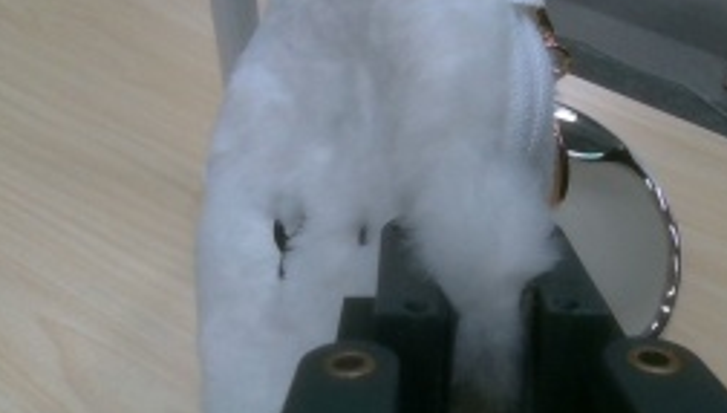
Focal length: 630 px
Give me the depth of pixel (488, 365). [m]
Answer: 0.087 meters
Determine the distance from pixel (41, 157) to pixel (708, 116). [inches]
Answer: 58.5 inches
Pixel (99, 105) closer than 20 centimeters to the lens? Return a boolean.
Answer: false
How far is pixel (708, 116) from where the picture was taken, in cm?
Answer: 144.7 centimeters
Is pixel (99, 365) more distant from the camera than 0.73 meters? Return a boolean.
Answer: false
